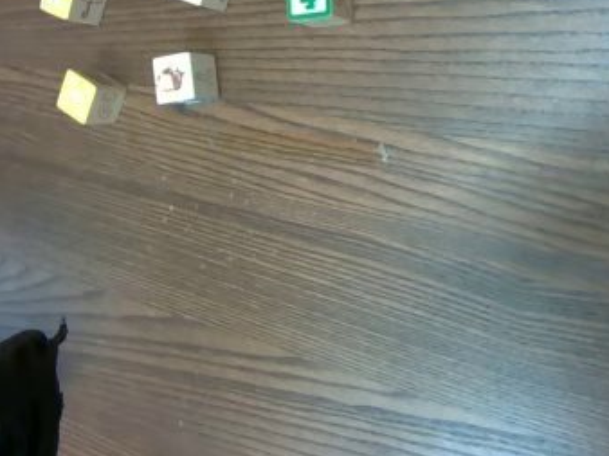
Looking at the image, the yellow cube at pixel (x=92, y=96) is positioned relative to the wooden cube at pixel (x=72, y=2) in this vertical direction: down.
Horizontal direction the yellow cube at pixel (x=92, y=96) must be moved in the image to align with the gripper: right.
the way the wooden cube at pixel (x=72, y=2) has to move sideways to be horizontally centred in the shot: right.
